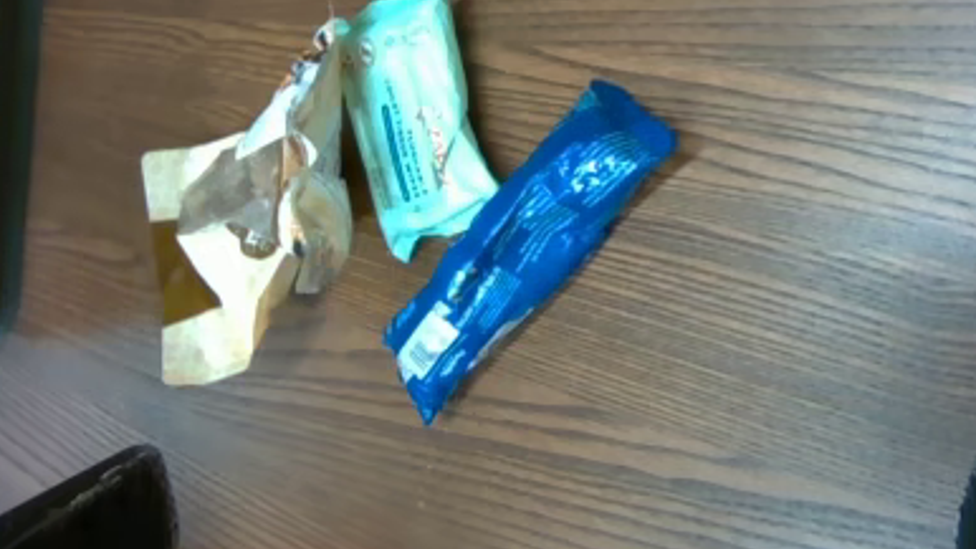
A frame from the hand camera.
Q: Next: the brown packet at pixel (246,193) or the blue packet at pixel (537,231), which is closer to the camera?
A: blue packet
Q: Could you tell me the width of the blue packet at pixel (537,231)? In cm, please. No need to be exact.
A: 5
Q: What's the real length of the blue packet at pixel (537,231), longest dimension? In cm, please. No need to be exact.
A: 17
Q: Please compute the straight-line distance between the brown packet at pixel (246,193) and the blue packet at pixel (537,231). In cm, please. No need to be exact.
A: 16
